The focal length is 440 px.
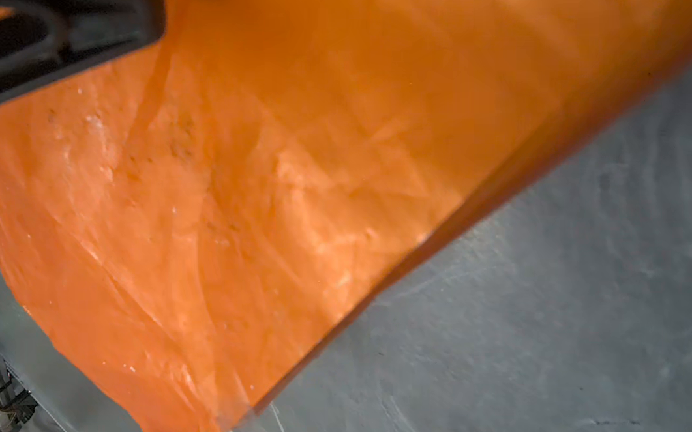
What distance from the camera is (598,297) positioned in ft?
0.473

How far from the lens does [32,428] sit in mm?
834

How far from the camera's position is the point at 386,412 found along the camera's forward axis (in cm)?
22.1

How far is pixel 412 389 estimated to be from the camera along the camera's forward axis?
20.3 centimetres

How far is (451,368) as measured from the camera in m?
0.186

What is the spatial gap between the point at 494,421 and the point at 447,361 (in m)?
0.031

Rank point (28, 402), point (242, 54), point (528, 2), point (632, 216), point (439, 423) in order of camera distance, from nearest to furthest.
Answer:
point (528, 2)
point (242, 54)
point (632, 216)
point (439, 423)
point (28, 402)

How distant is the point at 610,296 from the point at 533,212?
0.105ft

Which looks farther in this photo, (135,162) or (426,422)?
(426,422)

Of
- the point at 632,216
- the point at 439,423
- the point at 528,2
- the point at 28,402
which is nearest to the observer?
the point at 528,2

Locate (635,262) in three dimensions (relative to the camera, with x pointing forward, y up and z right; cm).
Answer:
(13.5, -1.3, 7.7)

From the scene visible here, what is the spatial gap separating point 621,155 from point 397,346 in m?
0.107

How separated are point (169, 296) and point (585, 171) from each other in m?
0.114

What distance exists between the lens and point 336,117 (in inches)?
2.48

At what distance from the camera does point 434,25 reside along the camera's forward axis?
53mm

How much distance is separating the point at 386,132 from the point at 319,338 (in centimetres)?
4.2

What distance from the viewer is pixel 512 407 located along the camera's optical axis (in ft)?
0.591

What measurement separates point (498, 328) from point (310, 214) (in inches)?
4.59

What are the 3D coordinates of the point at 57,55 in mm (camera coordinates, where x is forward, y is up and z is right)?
(62, 23, -44)

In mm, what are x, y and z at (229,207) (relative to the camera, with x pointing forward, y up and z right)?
(83, 1, -23)

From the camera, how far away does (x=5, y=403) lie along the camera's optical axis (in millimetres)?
840

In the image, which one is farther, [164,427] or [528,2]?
[164,427]
